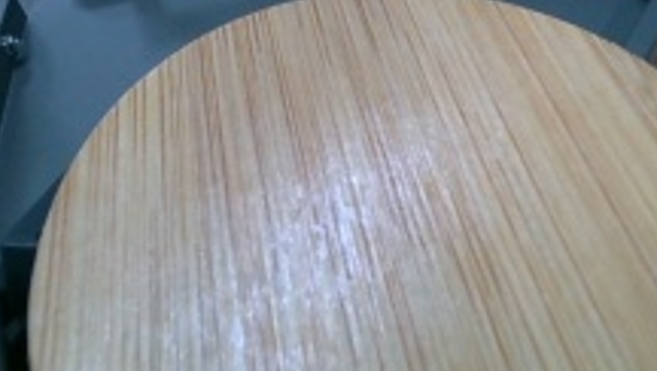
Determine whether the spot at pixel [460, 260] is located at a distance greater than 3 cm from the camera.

yes

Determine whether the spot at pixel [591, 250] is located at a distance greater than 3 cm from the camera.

yes

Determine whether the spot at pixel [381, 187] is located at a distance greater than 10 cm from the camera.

no

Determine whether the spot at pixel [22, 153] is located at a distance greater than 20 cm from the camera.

yes

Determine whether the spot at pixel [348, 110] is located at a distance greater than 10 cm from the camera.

no

